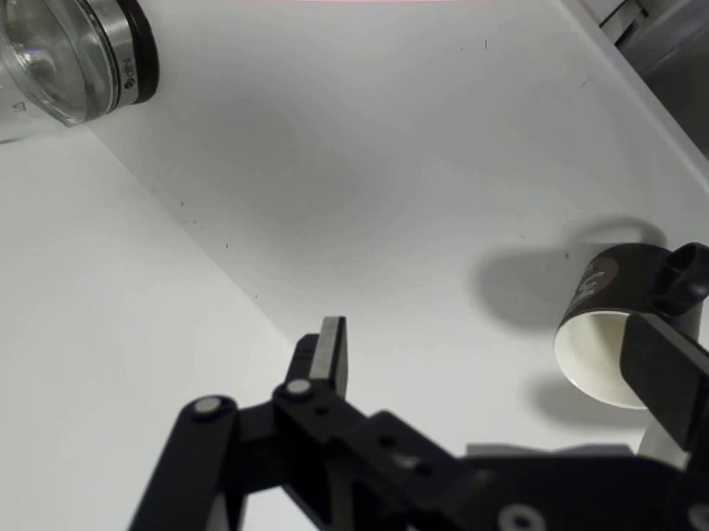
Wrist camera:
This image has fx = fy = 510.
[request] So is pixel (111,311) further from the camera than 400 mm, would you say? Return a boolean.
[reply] true
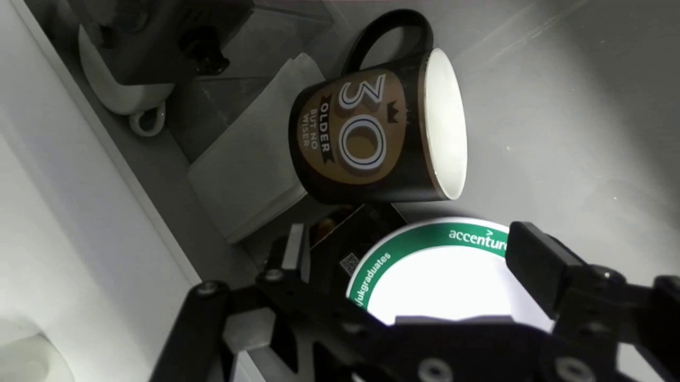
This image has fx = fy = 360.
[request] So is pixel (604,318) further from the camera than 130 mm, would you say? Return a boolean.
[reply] false
